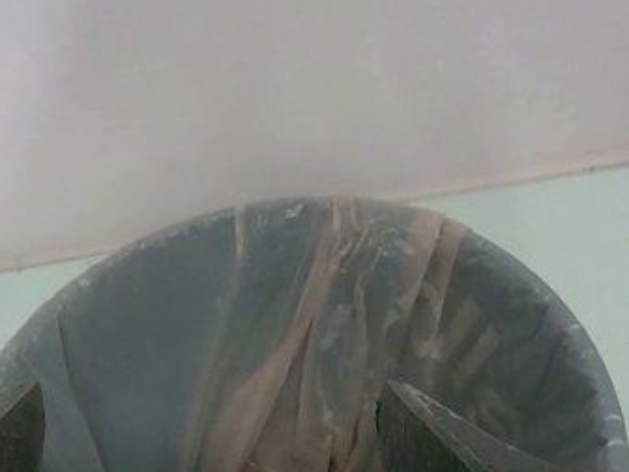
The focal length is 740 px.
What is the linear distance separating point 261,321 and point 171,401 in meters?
0.07

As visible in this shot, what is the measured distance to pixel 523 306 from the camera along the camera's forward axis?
0.28m

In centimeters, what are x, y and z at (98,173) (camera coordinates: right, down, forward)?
(-21.2, -6.2, 70.7)

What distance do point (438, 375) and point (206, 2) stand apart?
0.39m

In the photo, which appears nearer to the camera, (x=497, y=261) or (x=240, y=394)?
(x=497, y=261)

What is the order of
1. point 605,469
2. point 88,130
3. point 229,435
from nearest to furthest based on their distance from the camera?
point 605,469, point 229,435, point 88,130

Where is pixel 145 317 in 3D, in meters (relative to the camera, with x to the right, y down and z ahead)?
(-0.081, 0.039, 0.341)

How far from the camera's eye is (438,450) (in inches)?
4.39

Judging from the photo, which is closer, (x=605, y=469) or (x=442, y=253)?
(x=605, y=469)

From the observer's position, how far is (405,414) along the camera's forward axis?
0.13 metres

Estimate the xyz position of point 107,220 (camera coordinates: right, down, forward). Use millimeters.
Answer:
(-214, -17, 744)

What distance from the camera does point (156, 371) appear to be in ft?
1.16

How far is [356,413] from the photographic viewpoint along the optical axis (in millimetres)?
357

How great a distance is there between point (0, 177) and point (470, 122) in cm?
45.0

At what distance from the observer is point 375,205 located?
0.32m

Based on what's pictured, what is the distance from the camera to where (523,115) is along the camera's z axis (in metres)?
0.70

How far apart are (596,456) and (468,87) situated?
0.49 meters

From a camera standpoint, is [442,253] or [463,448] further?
[442,253]

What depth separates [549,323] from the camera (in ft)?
0.88

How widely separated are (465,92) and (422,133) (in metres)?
0.05

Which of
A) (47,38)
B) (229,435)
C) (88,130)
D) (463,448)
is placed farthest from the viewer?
(88,130)

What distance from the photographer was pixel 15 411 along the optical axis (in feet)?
0.40

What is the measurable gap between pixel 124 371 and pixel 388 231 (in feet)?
0.47
